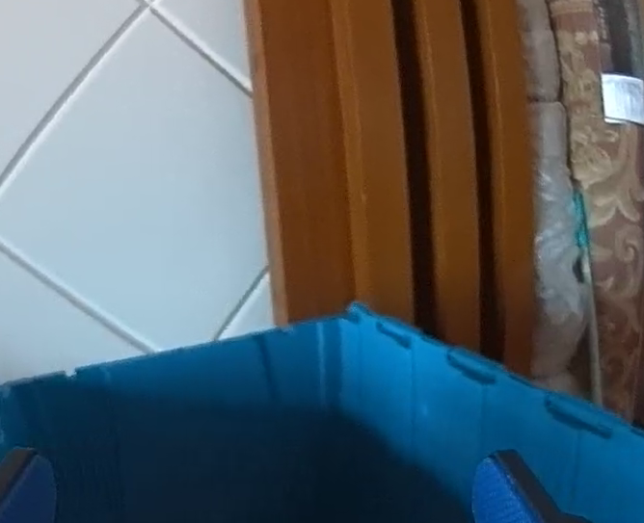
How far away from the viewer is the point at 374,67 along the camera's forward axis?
0.838 meters

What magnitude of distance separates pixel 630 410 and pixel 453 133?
0.737 meters

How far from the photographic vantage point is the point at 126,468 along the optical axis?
1.818 ft

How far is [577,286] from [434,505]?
69.4cm

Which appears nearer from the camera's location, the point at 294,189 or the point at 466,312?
the point at 294,189

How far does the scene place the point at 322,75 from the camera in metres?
0.844

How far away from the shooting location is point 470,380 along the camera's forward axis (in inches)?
18.25

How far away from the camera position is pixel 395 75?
2.808 ft

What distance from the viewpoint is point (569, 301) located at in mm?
1053

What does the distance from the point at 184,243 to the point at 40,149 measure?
0.262 m

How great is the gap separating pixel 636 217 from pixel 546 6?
1.495 feet

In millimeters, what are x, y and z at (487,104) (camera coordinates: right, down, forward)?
(284, -267, 967)

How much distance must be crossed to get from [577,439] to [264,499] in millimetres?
382

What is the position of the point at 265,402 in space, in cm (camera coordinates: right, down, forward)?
(-5.9, 14.9, 61.7)

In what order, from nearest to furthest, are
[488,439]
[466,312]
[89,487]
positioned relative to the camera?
[488,439]
[89,487]
[466,312]

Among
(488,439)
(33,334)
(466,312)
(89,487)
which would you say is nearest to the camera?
(488,439)

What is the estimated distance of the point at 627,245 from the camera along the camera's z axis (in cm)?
108.5

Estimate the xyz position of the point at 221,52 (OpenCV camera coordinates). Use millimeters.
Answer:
(-151, -327, 879)

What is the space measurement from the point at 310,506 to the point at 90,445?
0.266 meters

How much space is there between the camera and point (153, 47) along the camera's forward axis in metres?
0.829

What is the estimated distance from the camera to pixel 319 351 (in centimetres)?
64.3

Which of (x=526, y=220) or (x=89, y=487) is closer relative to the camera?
(x=89, y=487)

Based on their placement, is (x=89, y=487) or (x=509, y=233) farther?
(x=509, y=233)
